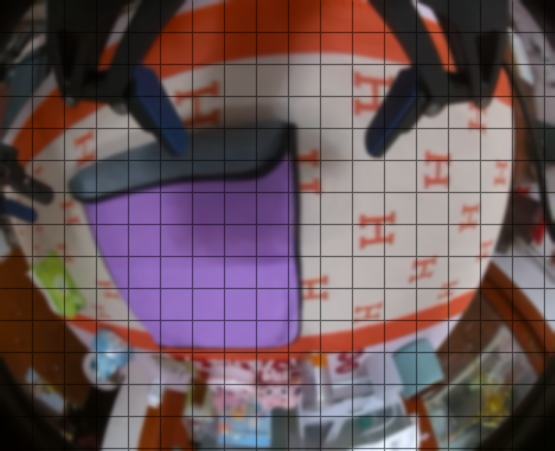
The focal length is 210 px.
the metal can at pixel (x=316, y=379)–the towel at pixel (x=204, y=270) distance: 25.9 centimetres.
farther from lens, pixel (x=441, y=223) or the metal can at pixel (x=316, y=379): The metal can at pixel (x=316, y=379).
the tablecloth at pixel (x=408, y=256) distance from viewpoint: 24.7 centimetres.
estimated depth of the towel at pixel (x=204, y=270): 24.2 centimetres.
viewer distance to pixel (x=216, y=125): 18.3 centimetres.
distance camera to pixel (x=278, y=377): 35.8 centimetres.
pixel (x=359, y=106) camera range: 17.6 centimetres.
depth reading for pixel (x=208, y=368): 36.7 centimetres.
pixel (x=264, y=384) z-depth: 34.8 centimetres.
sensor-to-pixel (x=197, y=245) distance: 22.9 centimetres.
